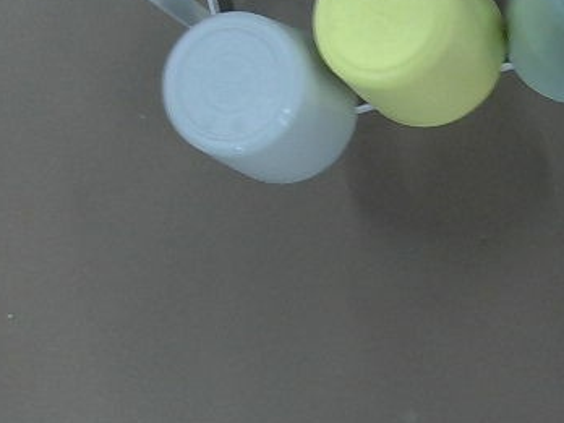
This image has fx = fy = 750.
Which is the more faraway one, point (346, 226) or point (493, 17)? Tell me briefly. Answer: Point (346, 226), by depth.
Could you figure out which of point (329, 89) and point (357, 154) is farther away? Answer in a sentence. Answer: Point (357, 154) is further away.
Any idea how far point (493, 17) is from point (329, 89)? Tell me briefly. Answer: approx 8.1 cm
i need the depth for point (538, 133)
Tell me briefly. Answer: Maybe 41.9 cm.
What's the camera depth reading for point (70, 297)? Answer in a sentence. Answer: Its depth is about 48.0 cm.
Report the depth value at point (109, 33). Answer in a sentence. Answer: The depth is 47.2 cm.
